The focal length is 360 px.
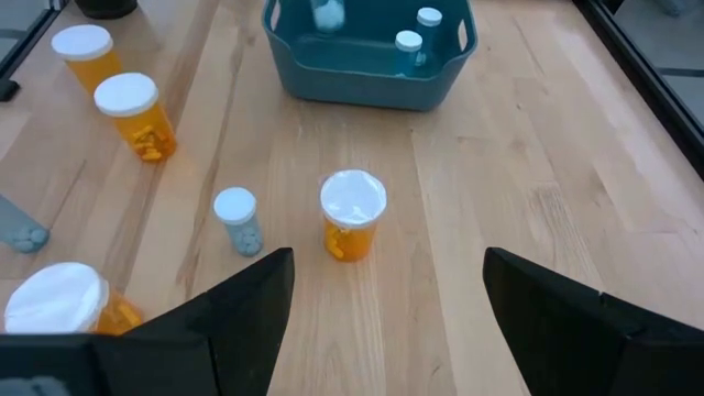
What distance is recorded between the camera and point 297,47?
0.425 metres

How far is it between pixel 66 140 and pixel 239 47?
0.207 m

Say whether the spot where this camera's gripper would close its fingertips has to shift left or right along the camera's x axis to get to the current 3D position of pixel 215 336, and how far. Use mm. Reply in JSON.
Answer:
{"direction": "left", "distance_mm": 34}

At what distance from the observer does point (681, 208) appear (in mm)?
340

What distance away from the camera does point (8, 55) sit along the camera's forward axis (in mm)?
386

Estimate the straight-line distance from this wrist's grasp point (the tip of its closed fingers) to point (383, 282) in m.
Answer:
0.174

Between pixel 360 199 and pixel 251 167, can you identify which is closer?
pixel 360 199

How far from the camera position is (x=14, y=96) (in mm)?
355

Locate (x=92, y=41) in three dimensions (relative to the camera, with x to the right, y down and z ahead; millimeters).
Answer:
(-230, -140, 310)

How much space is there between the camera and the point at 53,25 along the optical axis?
1.390 feet

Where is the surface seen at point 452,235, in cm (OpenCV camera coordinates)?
(8.5, 3.1, 30.5)

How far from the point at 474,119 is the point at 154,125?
0.315 meters

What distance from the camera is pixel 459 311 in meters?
0.268

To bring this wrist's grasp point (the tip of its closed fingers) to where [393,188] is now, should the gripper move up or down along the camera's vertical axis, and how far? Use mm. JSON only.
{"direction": "up", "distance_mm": 28}

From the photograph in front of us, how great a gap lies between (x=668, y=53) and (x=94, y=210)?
285.5cm

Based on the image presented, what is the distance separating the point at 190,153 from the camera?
0.333 meters

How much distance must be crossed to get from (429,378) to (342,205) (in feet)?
0.436

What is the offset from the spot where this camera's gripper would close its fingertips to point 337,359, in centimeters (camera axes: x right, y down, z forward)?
(-2.2, 9.2, 13.5)

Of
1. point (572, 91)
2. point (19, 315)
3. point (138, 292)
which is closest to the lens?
point (19, 315)

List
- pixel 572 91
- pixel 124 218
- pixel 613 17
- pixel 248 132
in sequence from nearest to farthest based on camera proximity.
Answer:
1. pixel 124 218
2. pixel 248 132
3. pixel 572 91
4. pixel 613 17

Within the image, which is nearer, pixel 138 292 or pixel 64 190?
pixel 138 292

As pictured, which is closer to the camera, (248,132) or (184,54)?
(248,132)

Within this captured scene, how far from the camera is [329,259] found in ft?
0.933

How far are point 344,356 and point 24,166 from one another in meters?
0.323

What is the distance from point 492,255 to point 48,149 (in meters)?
0.394

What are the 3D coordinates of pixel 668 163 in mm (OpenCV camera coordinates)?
(334, -38, 372)

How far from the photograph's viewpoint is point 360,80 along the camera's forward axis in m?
0.345
